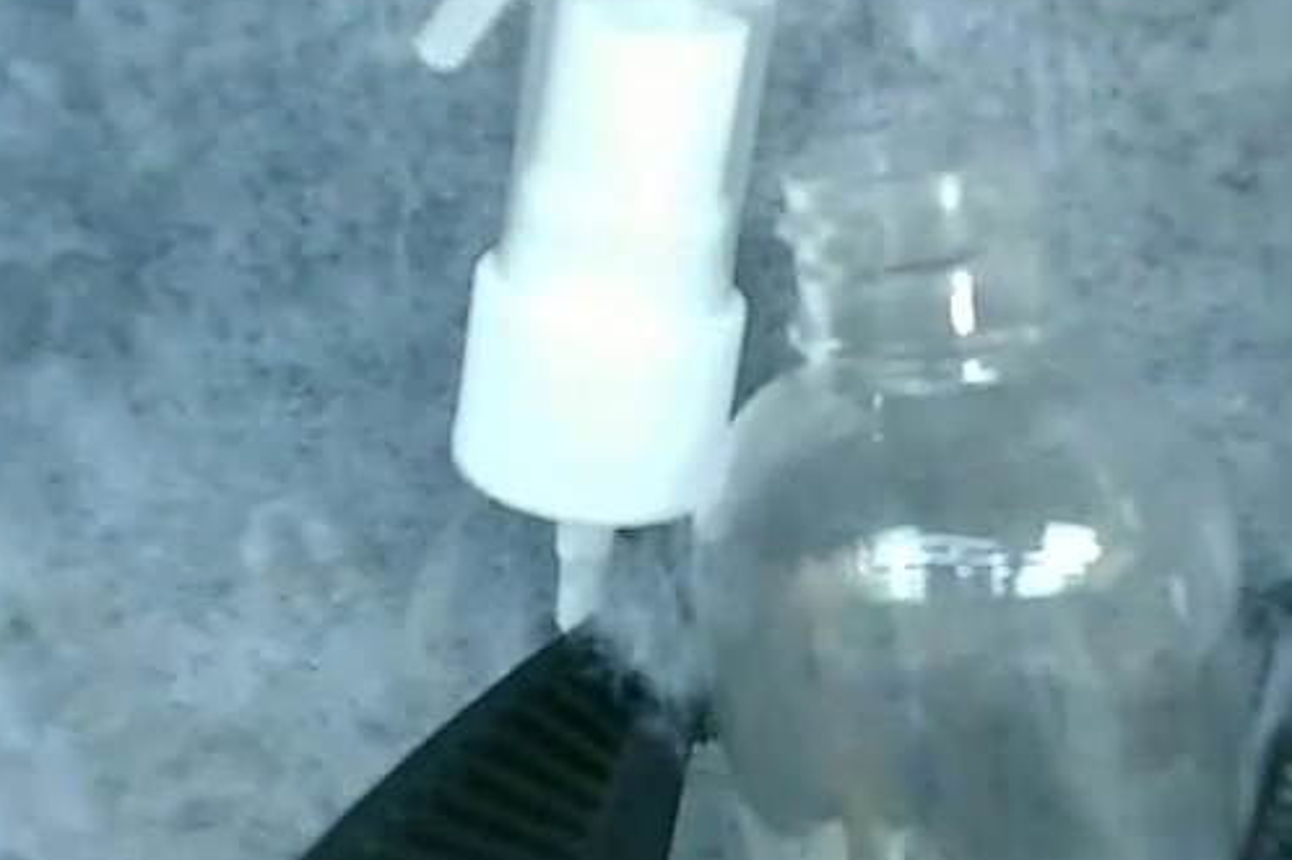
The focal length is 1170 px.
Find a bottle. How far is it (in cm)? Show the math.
Pixel: (970, 565)
Edge pixels: (699, 615), (1232, 559)
Size in the image = √((1232 - 699)² + (615 - 559)²) = 536 px
True size ≈ 4.8 cm
Distance from the camera = focal length × true size / size in the image = 1170 × 4.8 / 536 = 10.5 cm
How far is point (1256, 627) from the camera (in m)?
0.11
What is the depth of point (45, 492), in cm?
11.7
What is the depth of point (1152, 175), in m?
0.10
